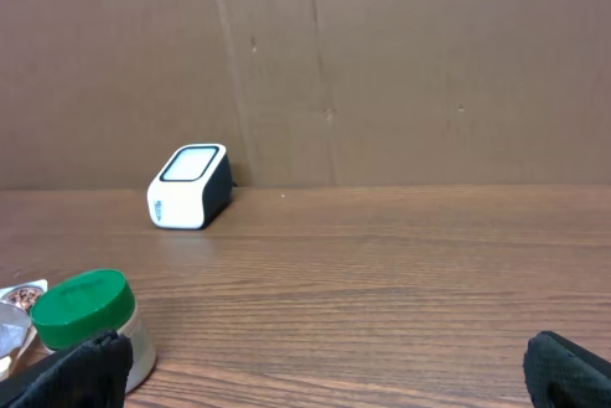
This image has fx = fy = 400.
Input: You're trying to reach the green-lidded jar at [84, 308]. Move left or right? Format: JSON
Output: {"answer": "left"}
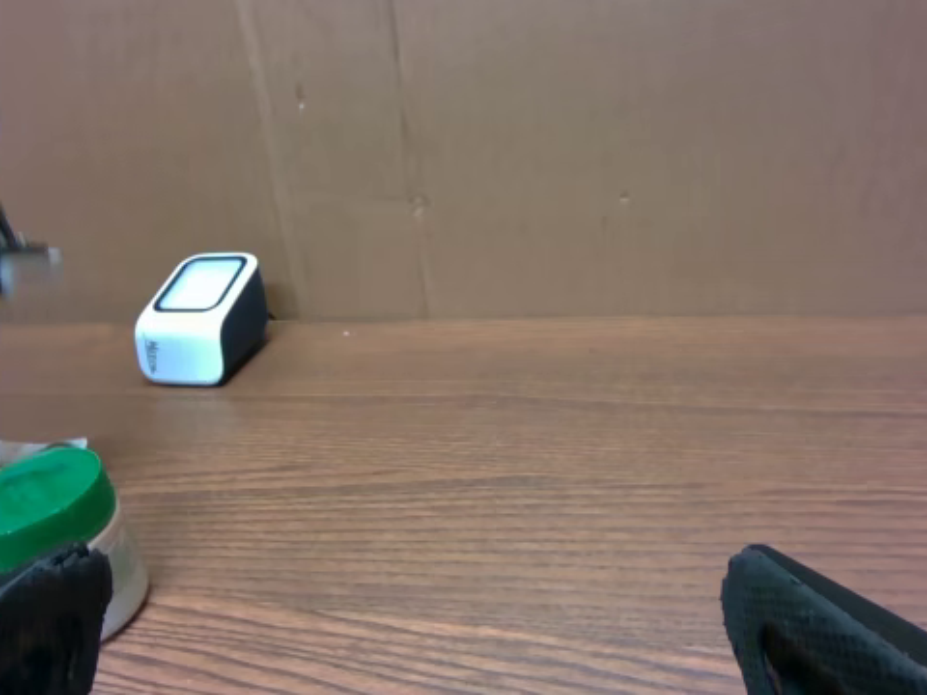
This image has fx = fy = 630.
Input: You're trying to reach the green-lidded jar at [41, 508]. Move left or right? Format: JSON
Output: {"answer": "left"}
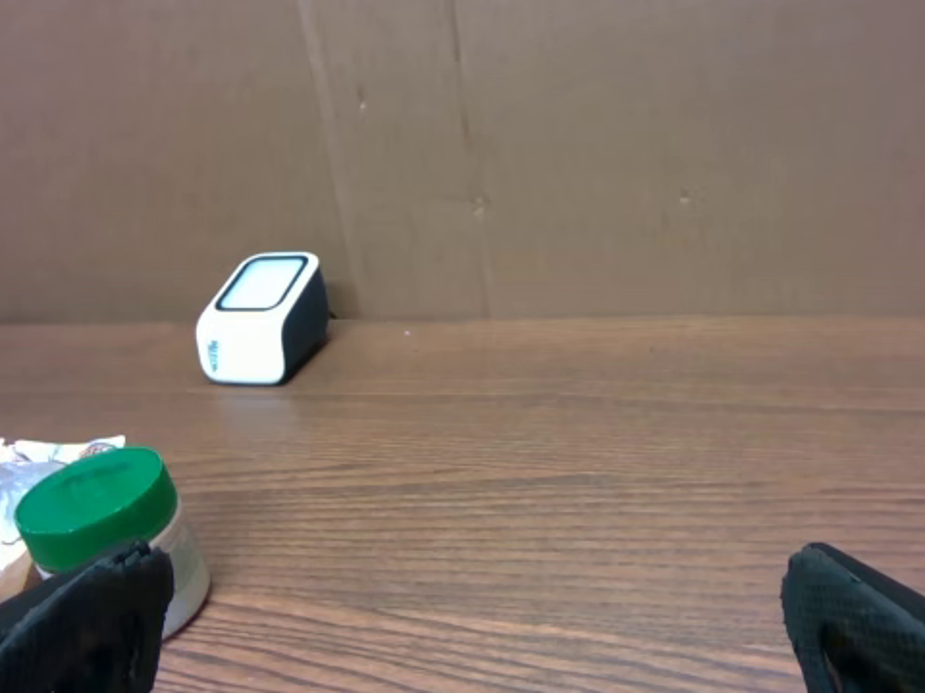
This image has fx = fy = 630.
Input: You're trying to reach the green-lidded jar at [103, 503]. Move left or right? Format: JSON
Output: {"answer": "left"}
